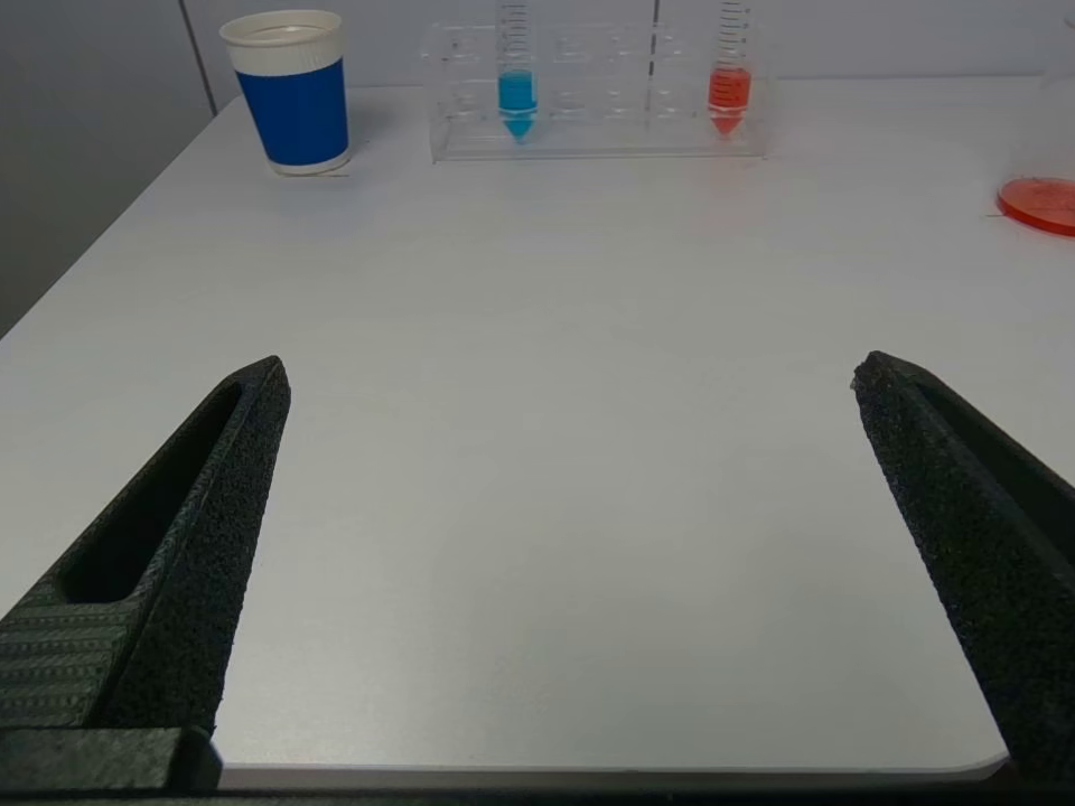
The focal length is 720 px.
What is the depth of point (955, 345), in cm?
34.5
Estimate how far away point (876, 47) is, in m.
0.623
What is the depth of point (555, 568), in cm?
25.4
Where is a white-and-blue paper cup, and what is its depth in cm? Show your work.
Pixel: (284, 43)
Opposite edges: (245, 96), (344, 89)
Span in the image = √((344 - 245)² + (96 - 89)²) = 99 px
Real span ≈ 6.4 cm
Depth = focal length · real span / span in the image = 720 · 6.4 / 99 = 46.5 cm
